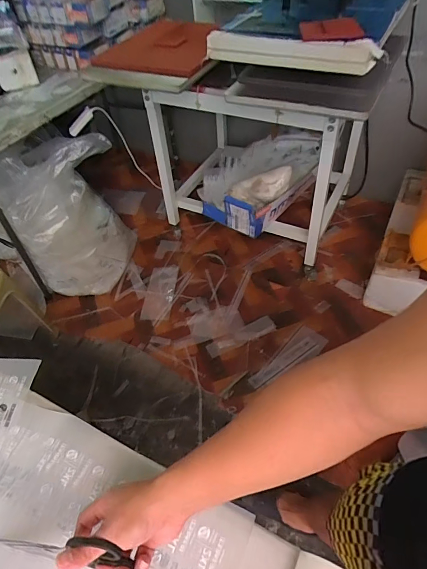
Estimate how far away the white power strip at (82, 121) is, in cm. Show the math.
Edge pixels: (92, 108), (70, 135)
Actual span ≈ 14.3 cm
Span in pixels = √((92 − 70)² + (135 − 108)²) = 35 px
Focal length ≈ 370 px
Depth = focal length × actual span ÷ span in pixels = 370 × 14.3 ÷ 35 = 151.2 cm
